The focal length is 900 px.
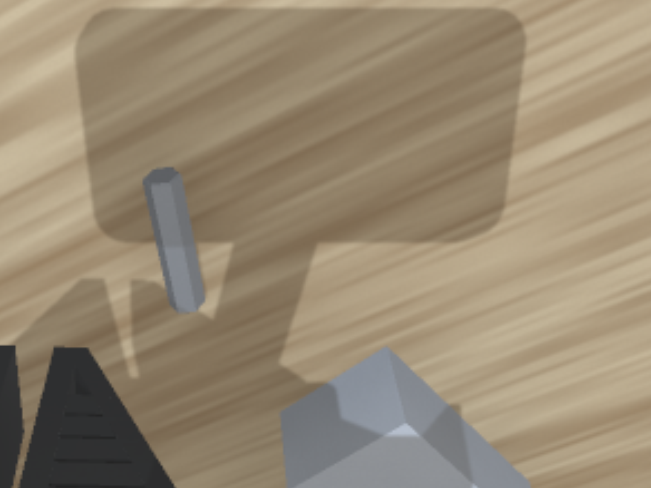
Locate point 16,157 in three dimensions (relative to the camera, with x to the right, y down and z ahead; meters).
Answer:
(-0.060, -0.017, 0.167)

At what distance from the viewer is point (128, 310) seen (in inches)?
7.55

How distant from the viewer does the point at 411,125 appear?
17.3 cm

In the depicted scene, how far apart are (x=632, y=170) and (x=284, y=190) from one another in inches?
2.68

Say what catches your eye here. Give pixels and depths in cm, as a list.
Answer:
- block [413, 484]: 19.7 cm

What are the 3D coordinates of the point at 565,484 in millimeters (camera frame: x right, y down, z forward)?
(59, 60, 238)

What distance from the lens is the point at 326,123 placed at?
171mm

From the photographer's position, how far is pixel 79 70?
0.158 meters

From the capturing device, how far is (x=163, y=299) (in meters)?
0.191

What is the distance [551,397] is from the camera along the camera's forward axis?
0.219 metres

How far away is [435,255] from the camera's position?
19.2 centimetres

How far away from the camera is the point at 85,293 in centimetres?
18.8
